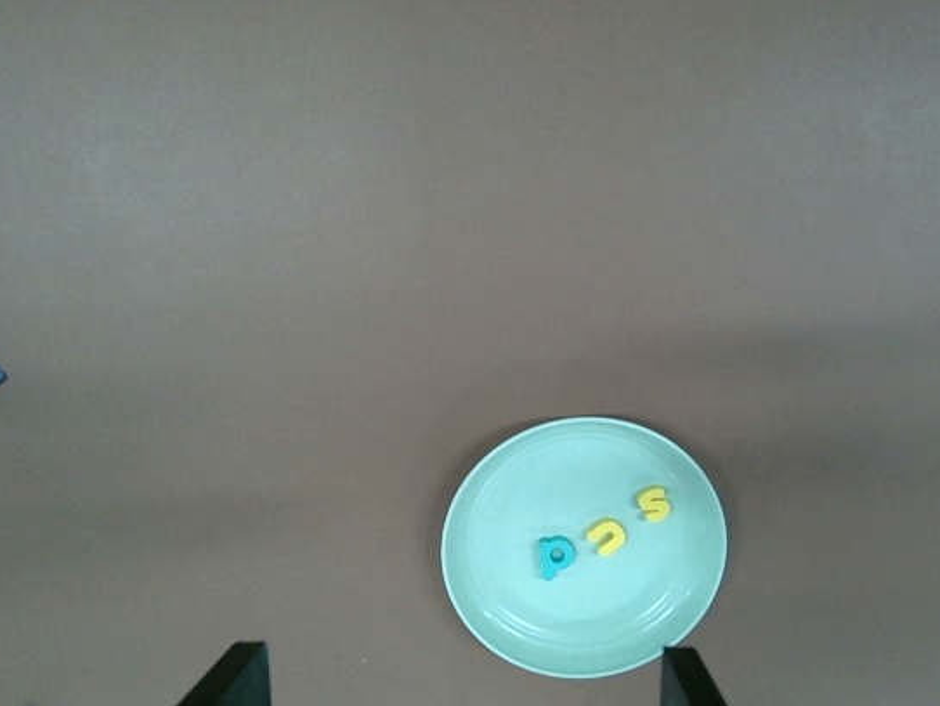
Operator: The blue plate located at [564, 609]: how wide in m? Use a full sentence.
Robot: The blue plate located at [564, 609] is approximately 0.197 m in width.
